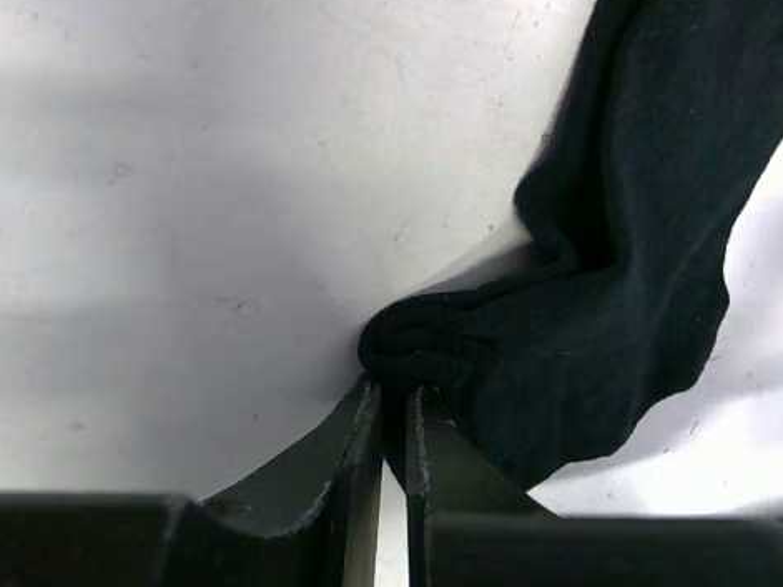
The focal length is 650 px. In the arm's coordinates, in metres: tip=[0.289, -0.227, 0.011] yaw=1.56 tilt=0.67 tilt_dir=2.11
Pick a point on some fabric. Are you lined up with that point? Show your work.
Fabric: pixel (725, 7)
Spot straight below the gripper: (395, 389)
Offset right in the image ≈ 0.088 m
Offset up in the image ≈ 0.076 m
Image right, in the arm's axes = (cos(yaw), sin(yaw)) = (cos(1.56), sin(1.56)) = (0.011, 1.000)
Image up, in the arm's axes = (-sin(yaw), cos(yaw)) = (-1.000, 0.011)
Move = offset right * image right + offset up * image up = 0.088 * (0.011, 1.000) + 0.076 * (-1.000, 0.011) = (-0.075, 0.089) m
Target = tip + move = (0.289, -0.227) + (-0.075, 0.089) = (0.214, -0.138) m
Distance to move = sqrt((-0.075)^2 + 0.089^2) = 0.116 m
Lined up (within 0.02 m)? 0.116 >= 0.02, so no
